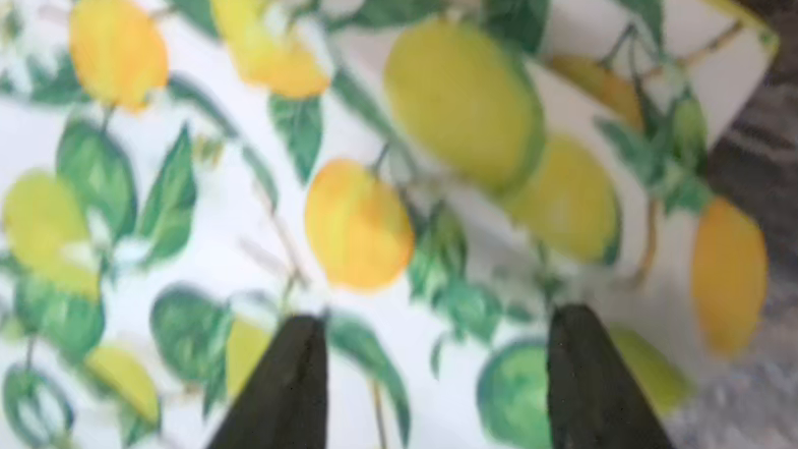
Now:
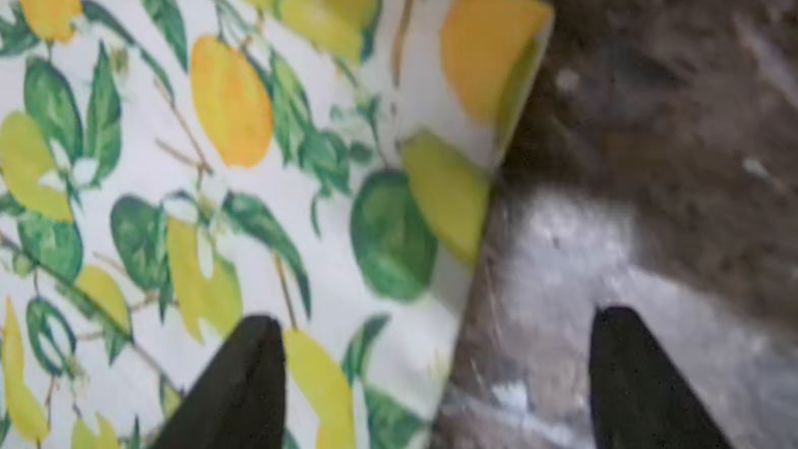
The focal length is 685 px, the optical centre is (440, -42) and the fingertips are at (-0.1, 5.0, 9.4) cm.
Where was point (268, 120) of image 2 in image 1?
[403, 256]
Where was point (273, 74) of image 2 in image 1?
[431, 220]
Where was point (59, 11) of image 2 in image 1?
[131, 76]
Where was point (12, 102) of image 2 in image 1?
[38, 158]
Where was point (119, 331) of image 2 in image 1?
[142, 418]
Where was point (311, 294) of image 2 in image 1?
[411, 426]
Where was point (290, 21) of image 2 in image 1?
[509, 204]
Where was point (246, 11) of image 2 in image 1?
[431, 164]
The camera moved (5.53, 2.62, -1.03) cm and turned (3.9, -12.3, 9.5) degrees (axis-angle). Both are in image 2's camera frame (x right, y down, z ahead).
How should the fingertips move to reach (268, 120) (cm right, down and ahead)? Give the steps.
Same point in image 1: (403, 256)
Lens distortion: small
With the camera's turn undone = (403, 256) rotated by (-3.9, 12.3, -9.5) degrees = (609, 309)
Shift in x = 609 - 268 = 341 px
Pixels from centre = 609 - 440 = 169 px
Depth = (focal length * move right - pixels from centre * move ahead) / shift = (685 * 5.53 - 169 * (-1.03)) / 341 = (3788.05 - (-174.07)) / 341 = 3962.12 / 341 = 11.6 cm
Right of the camera = (x - centre x) * depth / focal length = (268 - 440) * 11.6 / 685 = -2.9 cm
Down from the camera = (y - centre y) * depth / focal length = (120 - (-42)) * 11.6 / 685 = 2.7 cm
From the fingertips = (right, down, depth) - fingertips = (-2.9, 2.7, 11.6) - (-0.1, 5.0, 9.4) = (-2.8, -2.3, 2.2) cm
Would the fingertips close on that exact spot? no
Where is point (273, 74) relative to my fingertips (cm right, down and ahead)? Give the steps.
Same point in image 1: (431, 220)
Lens distortion: small
With the camera's turn undone = (431, 220) rotated by (-3.9, 12.3, -9.5) degrees = (632, 268)
Shift in x = 632 - 273 = 359 px
Pixels from centre = 632 - 440 = 192 px
Depth = (focal length * move right - pixels from centre * move ahead) / shift = (685 * 5.53 - 192 * (-1.03)) / 359 = (3788.05 - (-197.76)) / 359 = 3985.81 / 359 = 11.1 cm
Right of the camera = (x - centre x) * depth / focal length = (273 - 440) * 11.1 / 685 = -2.7 cm
Down from the camera = (y - centre y) * depth / focal length = (74 - (-42)) * 11.1 / 685 = 1.9 cm
From the fingertips = (right, down, depth) - fingertips = (-2.7, 1.9, 11.1) - (-0.1, 5.0, 9.4) = (-2.6, -3.1, 1.7) cm
Would the fingertips close on that exact spot? no
